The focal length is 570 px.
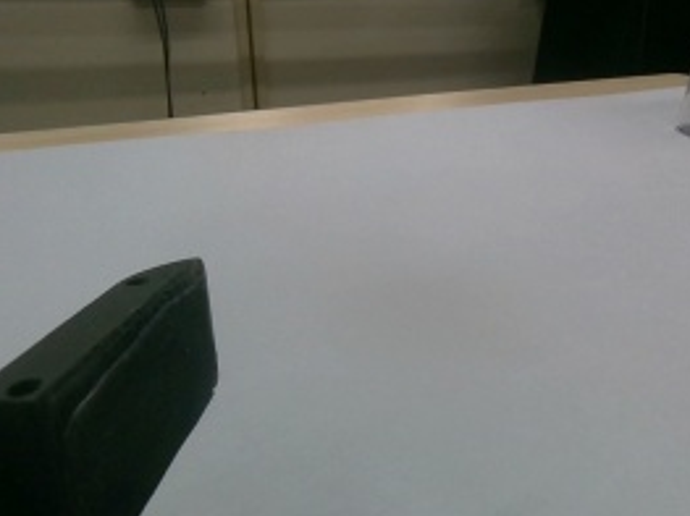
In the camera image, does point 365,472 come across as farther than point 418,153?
No

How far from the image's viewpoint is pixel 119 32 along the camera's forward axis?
132.5cm

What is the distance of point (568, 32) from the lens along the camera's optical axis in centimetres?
139.1

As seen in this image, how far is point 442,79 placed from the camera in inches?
68.37

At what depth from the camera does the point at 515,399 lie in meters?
0.21

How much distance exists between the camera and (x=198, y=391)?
0.09 m

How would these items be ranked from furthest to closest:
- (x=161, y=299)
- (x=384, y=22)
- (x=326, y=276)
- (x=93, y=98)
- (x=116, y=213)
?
(x=384, y=22) → (x=93, y=98) → (x=116, y=213) → (x=326, y=276) → (x=161, y=299)

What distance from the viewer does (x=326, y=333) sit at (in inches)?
9.47

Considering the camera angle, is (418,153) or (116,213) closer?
(116,213)

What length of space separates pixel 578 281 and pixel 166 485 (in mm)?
198

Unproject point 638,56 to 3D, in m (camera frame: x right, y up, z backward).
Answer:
(0.775, 0.536, -1.401)

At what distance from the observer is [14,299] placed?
262 millimetres

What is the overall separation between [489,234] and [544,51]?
132.1 cm

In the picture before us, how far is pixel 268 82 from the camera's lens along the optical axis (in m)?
1.53

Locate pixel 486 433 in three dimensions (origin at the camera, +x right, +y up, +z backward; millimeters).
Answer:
(50, -62, -196)

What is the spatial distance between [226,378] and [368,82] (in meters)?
1.53

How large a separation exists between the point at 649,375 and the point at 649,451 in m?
0.04

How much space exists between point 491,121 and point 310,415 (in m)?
0.32

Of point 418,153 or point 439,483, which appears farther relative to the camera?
point 418,153

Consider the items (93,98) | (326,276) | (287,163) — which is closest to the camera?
(326,276)

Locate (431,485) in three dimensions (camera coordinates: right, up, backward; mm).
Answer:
(28, -73, -181)

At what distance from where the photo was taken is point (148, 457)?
0.252ft

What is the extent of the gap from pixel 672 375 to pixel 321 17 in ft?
4.79
